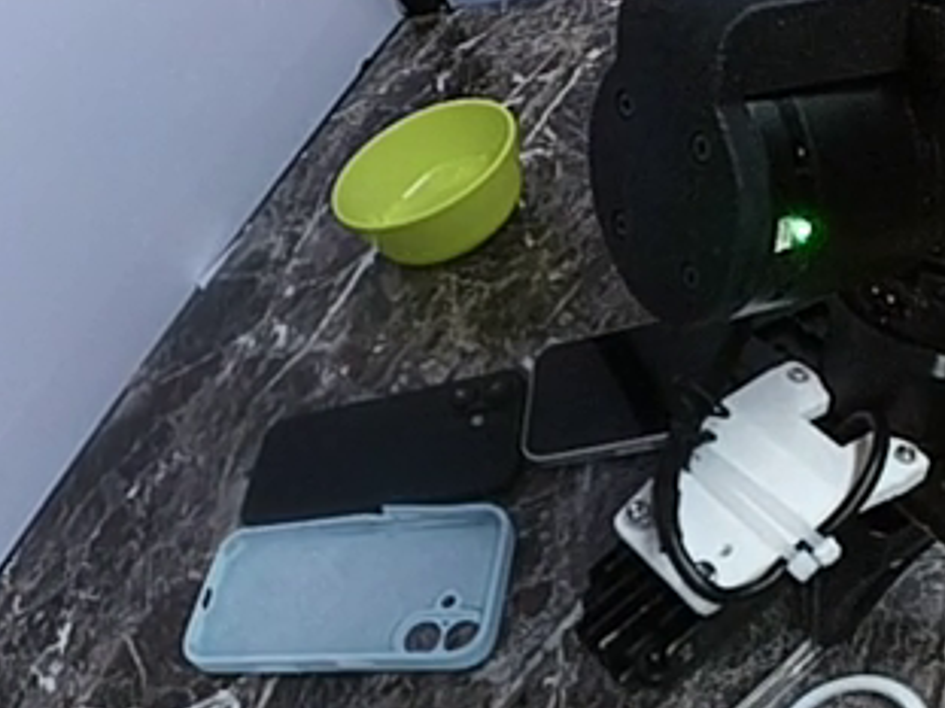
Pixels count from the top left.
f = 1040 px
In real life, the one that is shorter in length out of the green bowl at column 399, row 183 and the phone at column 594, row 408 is the phone.
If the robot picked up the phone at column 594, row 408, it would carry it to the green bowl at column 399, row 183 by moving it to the left in the frame.
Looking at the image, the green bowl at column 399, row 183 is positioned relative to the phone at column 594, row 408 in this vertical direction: up.
